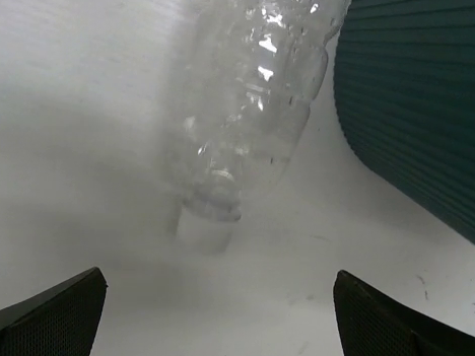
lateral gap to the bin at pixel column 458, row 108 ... 84 mm to the right
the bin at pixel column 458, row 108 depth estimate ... 137 mm
